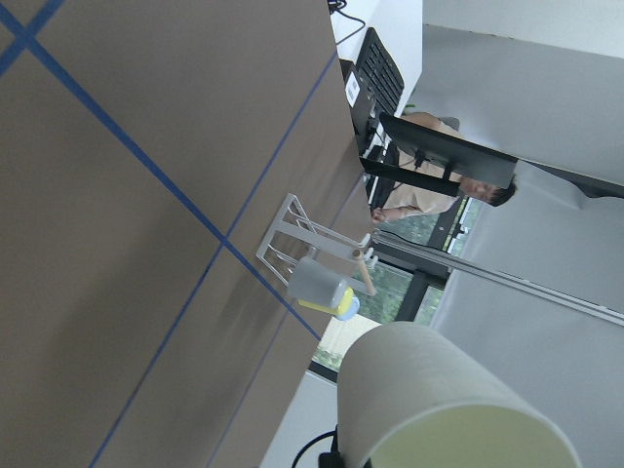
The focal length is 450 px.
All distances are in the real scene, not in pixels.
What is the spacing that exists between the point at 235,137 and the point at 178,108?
12.4 centimetres

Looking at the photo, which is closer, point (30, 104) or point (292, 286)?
point (30, 104)

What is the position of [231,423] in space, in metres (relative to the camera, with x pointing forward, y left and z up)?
(0.962, 0.172, -0.397)

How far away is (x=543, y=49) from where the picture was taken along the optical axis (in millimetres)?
2082

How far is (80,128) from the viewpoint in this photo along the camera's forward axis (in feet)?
1.313

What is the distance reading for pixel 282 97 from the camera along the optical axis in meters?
0.690

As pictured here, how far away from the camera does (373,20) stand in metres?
1.157

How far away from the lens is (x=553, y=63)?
212.7cm

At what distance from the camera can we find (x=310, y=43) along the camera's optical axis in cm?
71.2

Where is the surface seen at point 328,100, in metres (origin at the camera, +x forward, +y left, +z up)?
(0.837, -0.029, 0.251)

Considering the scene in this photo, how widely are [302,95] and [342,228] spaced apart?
0.500 meters

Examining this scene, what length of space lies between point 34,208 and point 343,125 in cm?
66.8

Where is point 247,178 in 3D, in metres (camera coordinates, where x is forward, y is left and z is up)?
(0.680, 0.098, 0.087)

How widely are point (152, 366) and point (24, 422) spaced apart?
0.180 meters

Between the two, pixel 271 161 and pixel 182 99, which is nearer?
pixel 182 99

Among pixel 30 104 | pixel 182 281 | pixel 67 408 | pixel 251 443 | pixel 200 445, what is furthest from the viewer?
pixel 251 443

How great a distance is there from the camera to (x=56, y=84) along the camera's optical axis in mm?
366

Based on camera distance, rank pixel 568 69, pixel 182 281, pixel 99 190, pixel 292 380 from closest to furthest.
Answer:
pixel 99 190 < pixel 182 281 < pixel 292 380 < pixel 568 69

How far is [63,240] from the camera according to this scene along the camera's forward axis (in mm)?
424

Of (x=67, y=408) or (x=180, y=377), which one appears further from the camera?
(x=180, y=377)

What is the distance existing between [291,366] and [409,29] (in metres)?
1.083

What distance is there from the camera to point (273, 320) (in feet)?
3.190

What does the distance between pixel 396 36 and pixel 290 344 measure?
0.938 m
